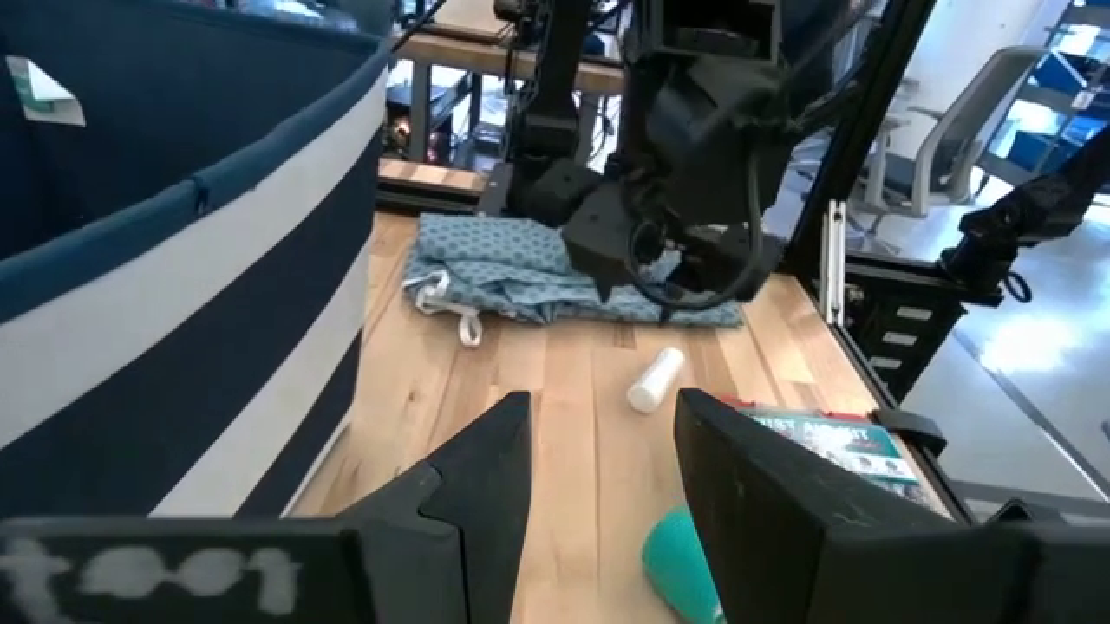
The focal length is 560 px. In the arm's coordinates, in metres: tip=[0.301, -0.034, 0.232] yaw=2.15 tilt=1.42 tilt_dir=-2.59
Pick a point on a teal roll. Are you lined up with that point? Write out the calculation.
Teal roll: pixel (677, 565)
Going straight down, the gripper lands: below the image
Offset right in the image ≈ 0.089 m
Offset up in the image ≈ 0.123 m
Image right, in the arm's axes = (cos(yaw), sin(yaw)) = (cos(2.15), sin(2.15)) = (-0.547, 0.837)
Image up, in the arm's axes = (-sin(yaw), cos(yaw)) = (-0.837, -0.547)
Move = offset right × image right + offset up × image up = 0.089 × (-0.547, 0.837) + 0.123 × (-0.837, -0.547) = (-0.152, 0.007) m
Target = tip + move = (0.301, -0.034) + (-0.152, 0.007) = (0.149, -0.027) m
Distance to move = √((-0.152)² + 0.007²) = 0.152 m
Lined up (within 0.02 m)? 0.152 ≥ 0.02, so no
